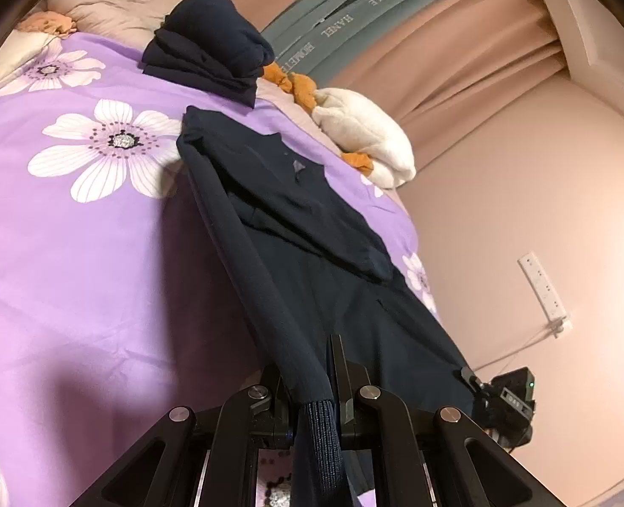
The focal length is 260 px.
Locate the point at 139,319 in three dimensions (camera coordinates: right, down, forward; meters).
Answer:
(-0.138, 0.049, 0.170)

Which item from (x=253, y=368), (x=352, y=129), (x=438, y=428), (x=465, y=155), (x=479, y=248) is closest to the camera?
(x=438, y=428)

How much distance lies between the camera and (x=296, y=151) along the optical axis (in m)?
0.655

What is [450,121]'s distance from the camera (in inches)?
50.70

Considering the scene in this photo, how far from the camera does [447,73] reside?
1053 mm

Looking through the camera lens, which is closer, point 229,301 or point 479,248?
point 229,301

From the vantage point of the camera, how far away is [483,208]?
114.3cm

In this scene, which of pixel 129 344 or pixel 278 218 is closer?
pixel 129 344

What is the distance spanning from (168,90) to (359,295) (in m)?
0.530

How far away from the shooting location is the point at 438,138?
4.530 ft

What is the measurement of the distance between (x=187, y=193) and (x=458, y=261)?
1.237m

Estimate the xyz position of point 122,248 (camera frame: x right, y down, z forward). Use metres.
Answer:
(-0.171, -0.009, 0.192)

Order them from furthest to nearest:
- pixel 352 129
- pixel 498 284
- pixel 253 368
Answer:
pixel 498 284, pixel 352 129, pixel 253 368

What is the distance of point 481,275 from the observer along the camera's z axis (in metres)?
1.037

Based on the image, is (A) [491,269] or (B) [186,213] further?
(A) [491,269]

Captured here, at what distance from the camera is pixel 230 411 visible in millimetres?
65

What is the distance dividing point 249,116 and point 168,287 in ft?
1.654

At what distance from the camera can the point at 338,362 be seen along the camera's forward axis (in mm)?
97

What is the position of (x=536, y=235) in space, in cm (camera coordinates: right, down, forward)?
(103.7, -11.3, 88.2)

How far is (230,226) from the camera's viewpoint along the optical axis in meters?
0.142

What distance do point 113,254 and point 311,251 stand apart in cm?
28.6

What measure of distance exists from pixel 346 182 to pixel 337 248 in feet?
1.250

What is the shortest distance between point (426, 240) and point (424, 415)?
1.413 meters
